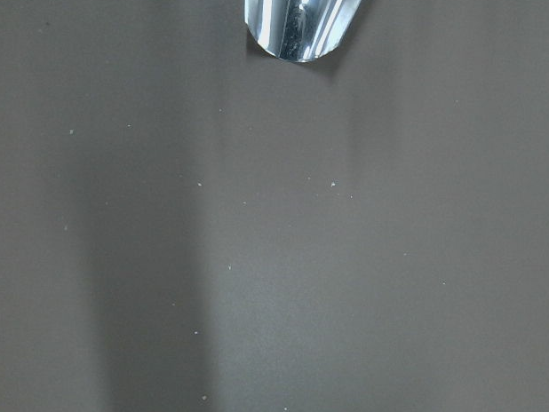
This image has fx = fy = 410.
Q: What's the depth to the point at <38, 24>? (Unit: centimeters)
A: About 30.2 cm.
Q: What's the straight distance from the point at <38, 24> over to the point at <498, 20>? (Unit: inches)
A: About 13.5 in.
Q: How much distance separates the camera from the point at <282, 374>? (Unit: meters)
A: About 0.340 m.
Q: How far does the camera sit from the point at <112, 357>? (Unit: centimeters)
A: About 33.4 cm.
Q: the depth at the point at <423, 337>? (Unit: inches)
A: About 13.4 in.
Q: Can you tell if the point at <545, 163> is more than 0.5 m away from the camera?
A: No.
